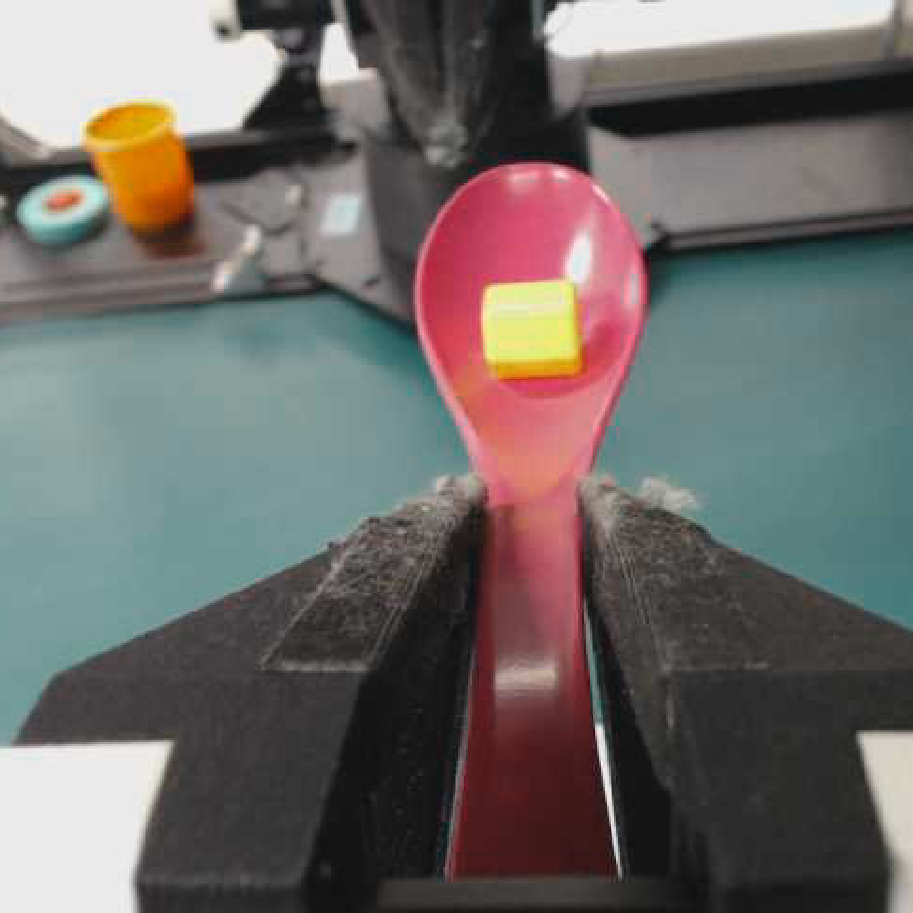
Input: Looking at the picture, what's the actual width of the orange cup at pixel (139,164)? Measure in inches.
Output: I'd estimate 2.1 inches.
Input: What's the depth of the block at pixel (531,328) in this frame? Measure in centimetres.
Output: That's 18.5 centimetres.
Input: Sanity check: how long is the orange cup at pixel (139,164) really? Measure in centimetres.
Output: I make the orange cup at pixel (139,164) about 8.4 centimetres.
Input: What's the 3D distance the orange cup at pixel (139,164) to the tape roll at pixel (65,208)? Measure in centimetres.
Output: My estimate is 7.7 centimetres.
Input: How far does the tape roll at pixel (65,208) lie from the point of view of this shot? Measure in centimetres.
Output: Roughly 79.7 centimetres from the viewpoint.
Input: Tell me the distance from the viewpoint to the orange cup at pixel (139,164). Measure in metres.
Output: 0.754 metres, roughly.
